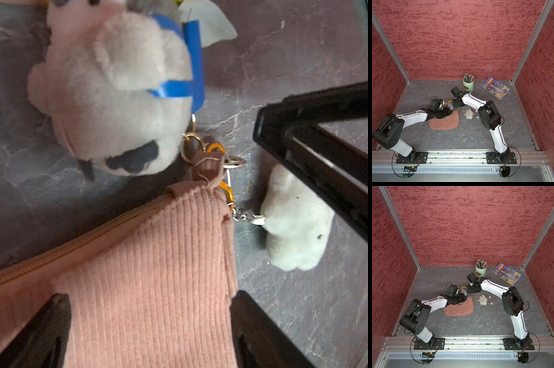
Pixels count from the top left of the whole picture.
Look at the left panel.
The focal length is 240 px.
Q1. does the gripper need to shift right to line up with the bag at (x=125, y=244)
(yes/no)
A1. no

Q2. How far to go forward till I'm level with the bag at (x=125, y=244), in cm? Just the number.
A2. 2.8

